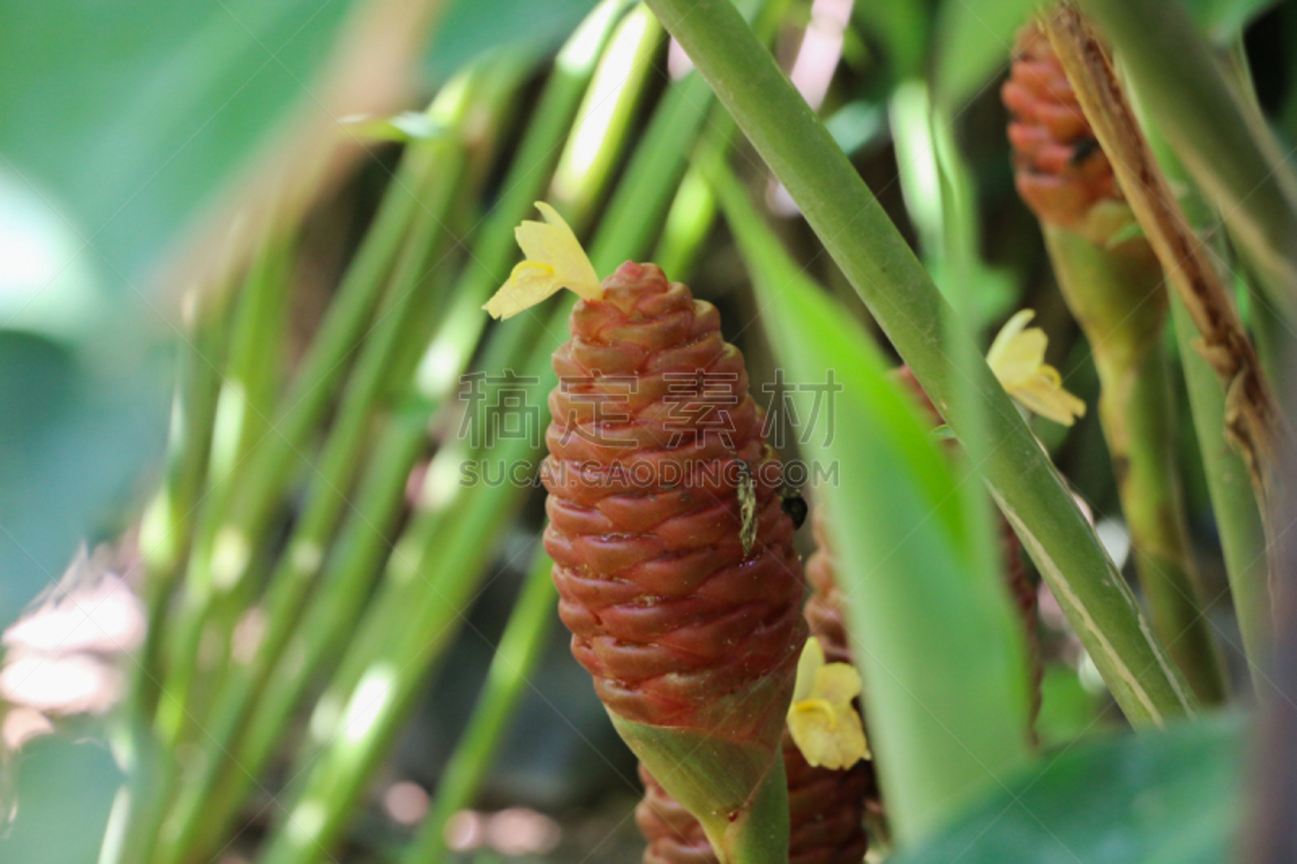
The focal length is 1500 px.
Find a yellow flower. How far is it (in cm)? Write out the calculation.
Location: (826, 710)
Opposite edges: (813, 636), (837, 769)
Size in pixels = sqrt((837 - 813)^2 + (769 - 636)^2) = 135 px
Real size ≈ 3.9 cm
Distance = focal length * real size / size in pixels = 1500 * 3.9 / 135 = 43.3 cm
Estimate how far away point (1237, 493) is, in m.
0.46
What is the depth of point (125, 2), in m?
0.25
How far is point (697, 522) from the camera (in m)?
0.37
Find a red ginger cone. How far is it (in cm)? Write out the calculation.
Location: (675, 550)
Opposite edges: (621, 268), (733, 856)
Size in pixels = sqrt((733 - 621)^2 + (856 - 268)^2) = 599 px
Real size ≈ 15.1 cm
Distance = focal length * real size / size in pixels = 1500 * 15.1 / 599 = 37.8 cm
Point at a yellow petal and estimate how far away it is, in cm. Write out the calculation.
Location: (545, 266)
Opposite edges: (500, 316), (574, 234)
Size in pixels = sqrt((574 - 500)^2 + (316 - 234)^2) = 110 px
Real size ≈ 2.8 cm
Distance = focal length * real size / size in pixels = 1500 * 2.8 / 110 = 38.2 cm
